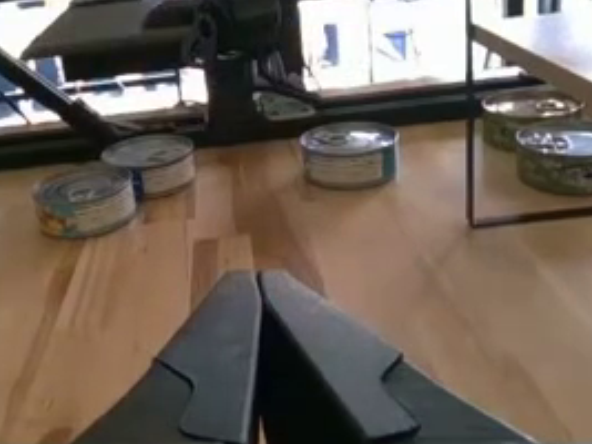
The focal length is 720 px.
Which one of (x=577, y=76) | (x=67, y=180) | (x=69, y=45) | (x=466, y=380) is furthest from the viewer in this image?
(x=69, y=45)

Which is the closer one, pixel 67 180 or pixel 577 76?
pixel 577 76

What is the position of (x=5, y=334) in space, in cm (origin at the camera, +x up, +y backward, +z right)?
(-7.2, -44.4, -18.6)

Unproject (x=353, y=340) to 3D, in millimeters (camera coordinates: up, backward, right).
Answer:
(-13, -82, 6)

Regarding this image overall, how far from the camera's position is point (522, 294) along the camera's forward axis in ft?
1.512

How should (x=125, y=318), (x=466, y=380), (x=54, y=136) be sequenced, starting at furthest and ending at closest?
1. (x=54, y=136)
2. (x=125, y=318)
3. (x=466, y=380)

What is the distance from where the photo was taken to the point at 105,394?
1.271ft

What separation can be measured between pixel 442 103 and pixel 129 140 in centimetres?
32.8

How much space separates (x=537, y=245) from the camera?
0.516 m

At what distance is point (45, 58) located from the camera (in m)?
1.096

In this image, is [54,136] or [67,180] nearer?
[67,180]

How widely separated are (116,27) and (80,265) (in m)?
0.721

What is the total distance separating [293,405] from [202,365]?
14 millimetres

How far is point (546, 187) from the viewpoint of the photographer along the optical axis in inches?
23.20

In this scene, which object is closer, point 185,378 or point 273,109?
point 185,378

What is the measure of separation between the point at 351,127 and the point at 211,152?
15.0 centimetres

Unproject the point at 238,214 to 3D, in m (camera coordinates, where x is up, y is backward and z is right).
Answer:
(0.007, -0.591, -0.049)

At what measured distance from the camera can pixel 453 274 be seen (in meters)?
0.487

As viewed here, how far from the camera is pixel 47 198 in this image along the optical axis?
0.572 meters

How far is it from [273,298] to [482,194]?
0.525 metres

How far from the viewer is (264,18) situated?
0.703 m

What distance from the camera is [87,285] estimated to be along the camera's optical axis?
0.499 metres

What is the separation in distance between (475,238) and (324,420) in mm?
476
